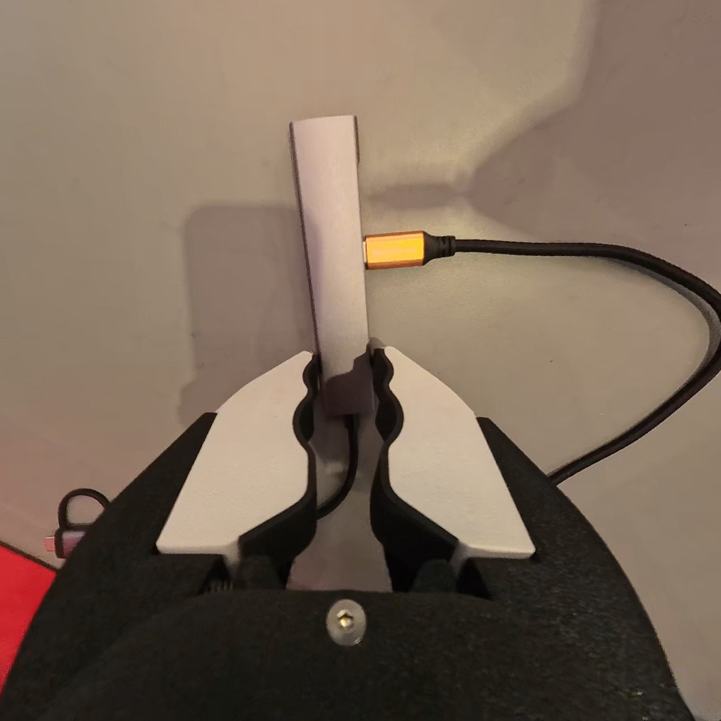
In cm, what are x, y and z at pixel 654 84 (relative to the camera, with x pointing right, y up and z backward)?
(9.3, 8.7, -11.9)

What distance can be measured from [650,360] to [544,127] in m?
0.101

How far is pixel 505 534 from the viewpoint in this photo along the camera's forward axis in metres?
0.064

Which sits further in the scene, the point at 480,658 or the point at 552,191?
the point at 552,191

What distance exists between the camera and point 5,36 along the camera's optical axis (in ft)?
0.367

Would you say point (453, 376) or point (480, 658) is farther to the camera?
point (453, 376)

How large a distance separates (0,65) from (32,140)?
21 millimetres

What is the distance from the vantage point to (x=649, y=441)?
16.0cm

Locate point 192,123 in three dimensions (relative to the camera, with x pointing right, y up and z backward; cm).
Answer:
(-5.7, 7.9, -12.0)

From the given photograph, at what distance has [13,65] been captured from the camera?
0.114 metres

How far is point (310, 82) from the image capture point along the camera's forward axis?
117 mm

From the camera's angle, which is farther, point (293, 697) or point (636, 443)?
point (636, 443)

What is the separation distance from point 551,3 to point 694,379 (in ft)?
0.482

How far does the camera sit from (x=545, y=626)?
2.03 inches

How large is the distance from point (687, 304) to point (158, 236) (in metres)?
0.204

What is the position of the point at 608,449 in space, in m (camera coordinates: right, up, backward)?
(0.111, -0.041, -0.159)

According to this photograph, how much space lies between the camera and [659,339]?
146 mm

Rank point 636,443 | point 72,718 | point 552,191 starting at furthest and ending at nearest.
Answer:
1. point 636,443
2. point 552,191
3. point 72,718

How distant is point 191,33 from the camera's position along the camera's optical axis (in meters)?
0.113

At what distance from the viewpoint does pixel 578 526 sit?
67 mm

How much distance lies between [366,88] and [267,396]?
0.342 ft

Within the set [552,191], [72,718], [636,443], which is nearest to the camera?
[72,718]

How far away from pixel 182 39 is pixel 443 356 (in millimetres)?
138
